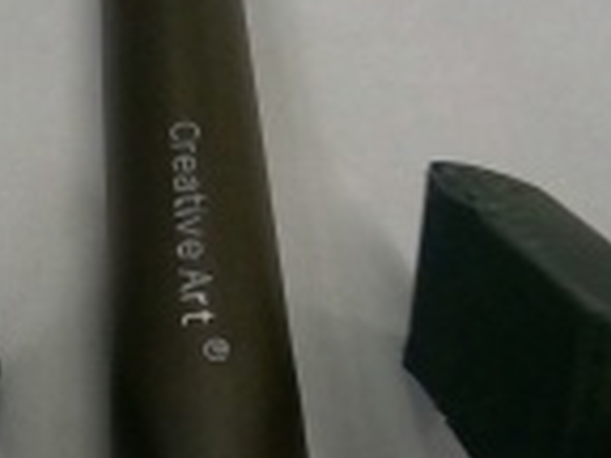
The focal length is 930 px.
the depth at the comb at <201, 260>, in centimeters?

9.0 centimeters

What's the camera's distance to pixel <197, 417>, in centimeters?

8.1 centimeters

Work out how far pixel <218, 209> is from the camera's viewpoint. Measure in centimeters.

9.4 centimeters

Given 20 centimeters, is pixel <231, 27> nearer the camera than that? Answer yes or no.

yes

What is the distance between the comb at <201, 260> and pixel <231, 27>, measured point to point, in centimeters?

3.7 centimeters

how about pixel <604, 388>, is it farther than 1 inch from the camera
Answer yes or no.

yes

